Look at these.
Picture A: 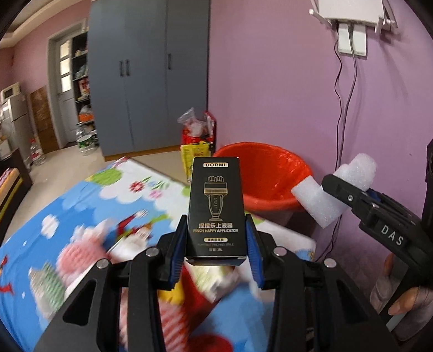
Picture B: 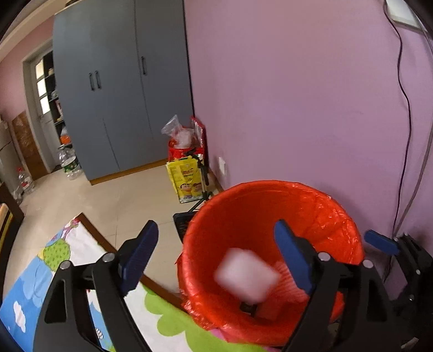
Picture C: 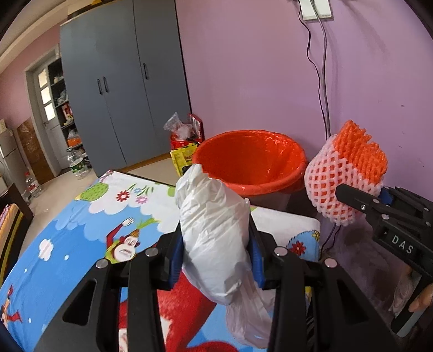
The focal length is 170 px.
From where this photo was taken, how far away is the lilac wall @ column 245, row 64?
55.4 centimeters
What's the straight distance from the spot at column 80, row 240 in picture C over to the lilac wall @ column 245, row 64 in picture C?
75.0 centimeters
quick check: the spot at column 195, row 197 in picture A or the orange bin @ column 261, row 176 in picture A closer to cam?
the spot at column 195, row 197 in picture A
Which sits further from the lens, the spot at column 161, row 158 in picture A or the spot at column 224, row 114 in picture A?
the spot at column 161, row 158 in picture A
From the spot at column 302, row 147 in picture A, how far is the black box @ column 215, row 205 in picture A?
48.0 centimeters
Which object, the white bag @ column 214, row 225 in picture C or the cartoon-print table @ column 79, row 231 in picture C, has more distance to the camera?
the cartoon-print table
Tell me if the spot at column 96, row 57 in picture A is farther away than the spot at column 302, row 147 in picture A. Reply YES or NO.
YES
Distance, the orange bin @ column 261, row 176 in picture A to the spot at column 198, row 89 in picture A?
136.3 centimeters
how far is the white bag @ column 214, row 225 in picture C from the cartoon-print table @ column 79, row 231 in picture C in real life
37.2 centimeters
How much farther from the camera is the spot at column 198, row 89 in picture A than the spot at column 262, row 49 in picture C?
111.9 centimeters
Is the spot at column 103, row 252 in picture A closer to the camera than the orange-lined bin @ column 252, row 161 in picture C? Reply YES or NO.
YES
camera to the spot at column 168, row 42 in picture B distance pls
104.5 centimeters
